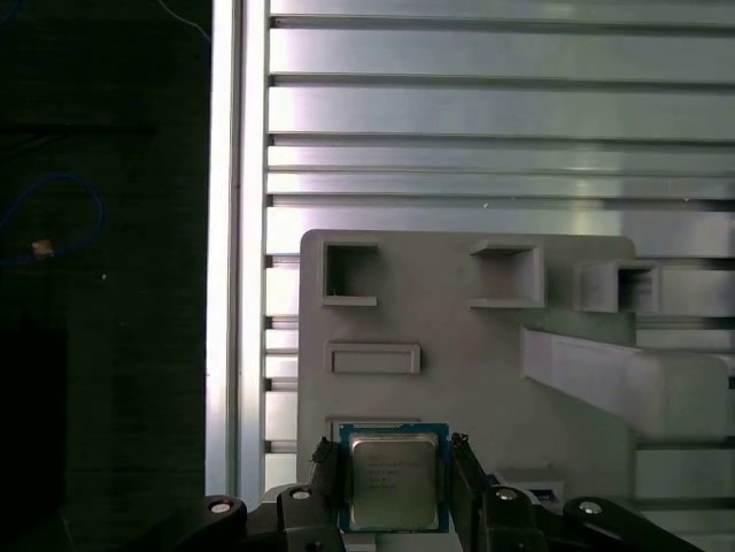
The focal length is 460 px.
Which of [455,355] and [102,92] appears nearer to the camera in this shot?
[455,355]

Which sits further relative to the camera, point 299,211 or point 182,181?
point 182,181

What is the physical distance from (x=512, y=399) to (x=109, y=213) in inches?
45.63

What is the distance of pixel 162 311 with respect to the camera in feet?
3.718

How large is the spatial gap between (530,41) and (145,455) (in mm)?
1205

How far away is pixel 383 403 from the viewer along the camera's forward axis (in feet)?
0.939

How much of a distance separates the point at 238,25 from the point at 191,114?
960 millimetres

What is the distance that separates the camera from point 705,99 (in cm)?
30.7

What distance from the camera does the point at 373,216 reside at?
29.8 centimetres

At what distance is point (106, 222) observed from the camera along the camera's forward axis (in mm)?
1139

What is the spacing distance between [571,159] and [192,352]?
104.1cm

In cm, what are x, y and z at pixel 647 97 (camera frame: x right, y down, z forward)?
(19.0, -12.5, 30.6)

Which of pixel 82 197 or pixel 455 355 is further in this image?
pixel 82 197

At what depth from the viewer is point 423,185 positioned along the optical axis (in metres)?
0.300

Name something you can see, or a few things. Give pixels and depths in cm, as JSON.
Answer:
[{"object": "cpu", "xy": [392, 489], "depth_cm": 14.7}, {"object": "slatted worktop", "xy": [461, 114], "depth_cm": 30.2}, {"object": "grey tray", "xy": [461, 369], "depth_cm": 28.9}]

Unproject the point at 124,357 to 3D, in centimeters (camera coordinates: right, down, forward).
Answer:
(-60.8, 18.8, 112.6)

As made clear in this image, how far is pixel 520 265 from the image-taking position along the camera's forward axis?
27.3 centimetres

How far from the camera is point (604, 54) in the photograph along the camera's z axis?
305mm
